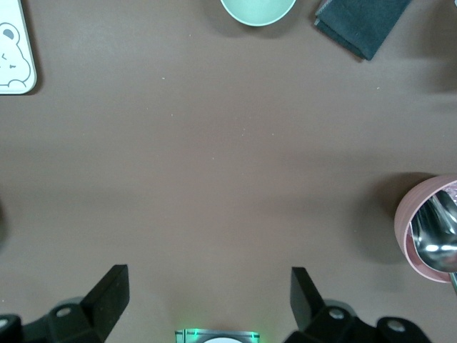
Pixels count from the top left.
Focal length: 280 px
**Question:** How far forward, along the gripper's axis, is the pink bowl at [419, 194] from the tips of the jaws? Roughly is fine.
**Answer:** 11 in

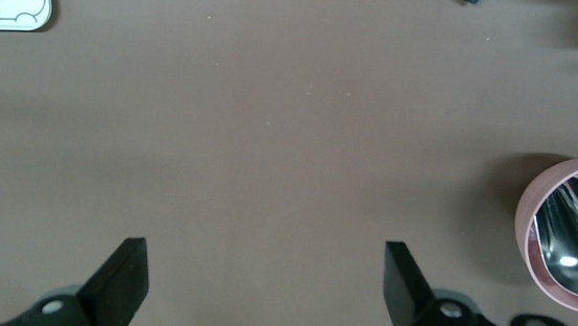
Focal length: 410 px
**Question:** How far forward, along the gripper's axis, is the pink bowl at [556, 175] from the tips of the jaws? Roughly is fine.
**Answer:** 12 in

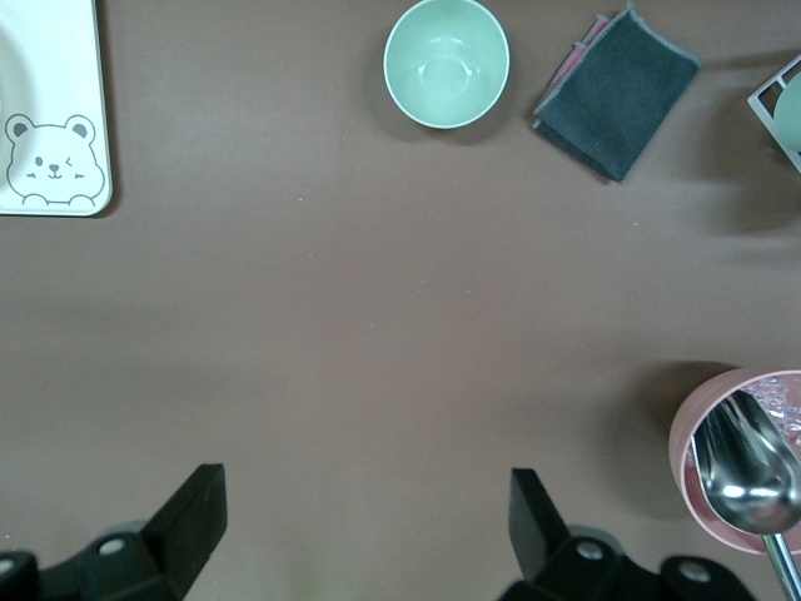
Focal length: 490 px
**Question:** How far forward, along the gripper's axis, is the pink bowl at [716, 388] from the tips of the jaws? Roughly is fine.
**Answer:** 12 in

